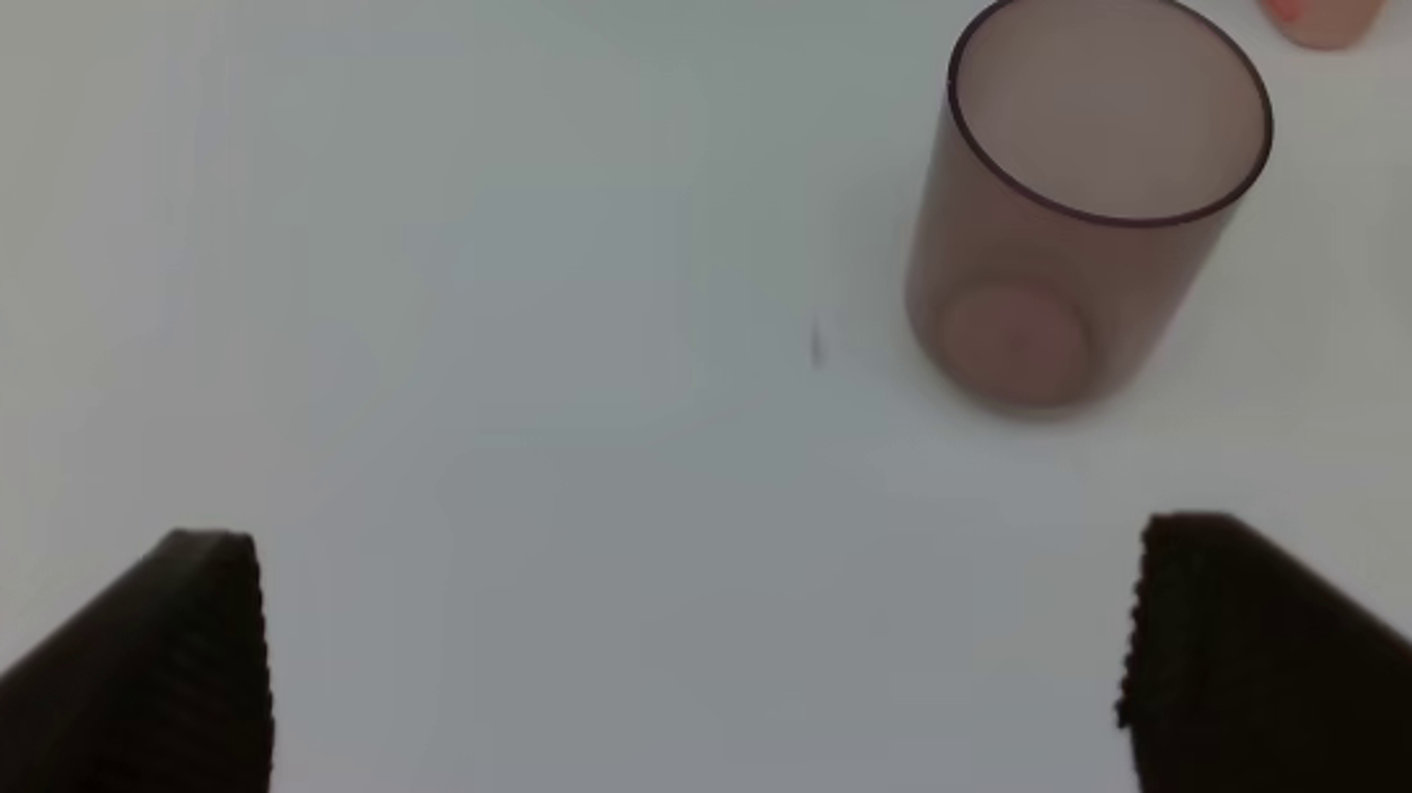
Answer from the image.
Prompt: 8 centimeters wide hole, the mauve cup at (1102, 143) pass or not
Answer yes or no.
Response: yes

